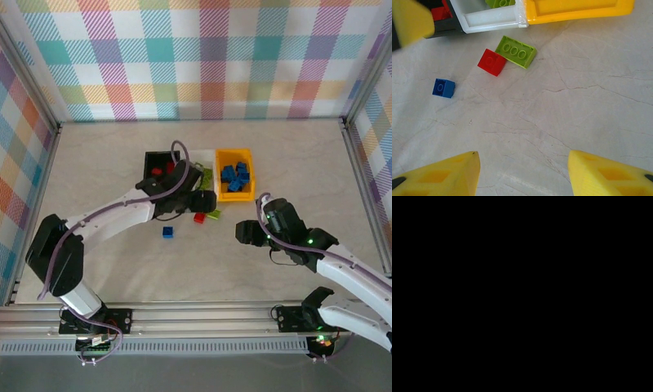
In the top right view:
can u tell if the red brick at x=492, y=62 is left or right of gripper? left
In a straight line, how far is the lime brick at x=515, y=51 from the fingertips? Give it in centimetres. 18.7cm
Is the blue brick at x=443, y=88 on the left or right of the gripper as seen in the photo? left
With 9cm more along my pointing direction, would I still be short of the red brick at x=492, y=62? yes
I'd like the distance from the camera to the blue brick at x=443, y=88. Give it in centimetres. 28.8cm
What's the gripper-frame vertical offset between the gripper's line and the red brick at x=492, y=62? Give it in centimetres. up: 1.4cm
